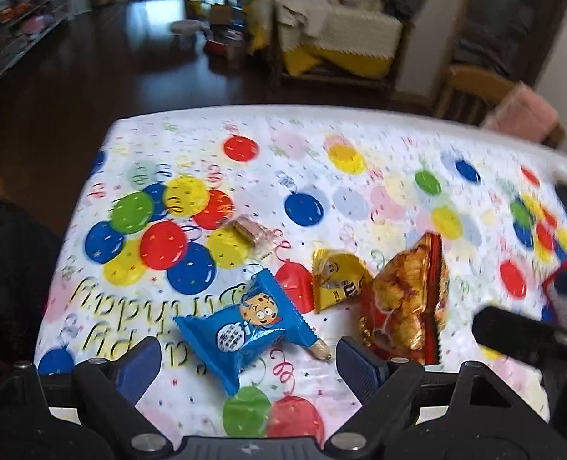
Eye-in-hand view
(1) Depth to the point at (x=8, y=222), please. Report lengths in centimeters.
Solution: around 32.7 cm
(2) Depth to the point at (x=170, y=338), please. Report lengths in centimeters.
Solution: around 23.9 cm
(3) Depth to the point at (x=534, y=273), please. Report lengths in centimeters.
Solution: around 34.6 cm
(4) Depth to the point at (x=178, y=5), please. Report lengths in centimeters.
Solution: around 307.6 cm
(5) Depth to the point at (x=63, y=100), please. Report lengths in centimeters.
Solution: around 171.5 cm
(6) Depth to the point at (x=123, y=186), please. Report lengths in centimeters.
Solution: around 33.0 cm
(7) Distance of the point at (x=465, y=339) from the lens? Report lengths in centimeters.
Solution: around 27.6 cm
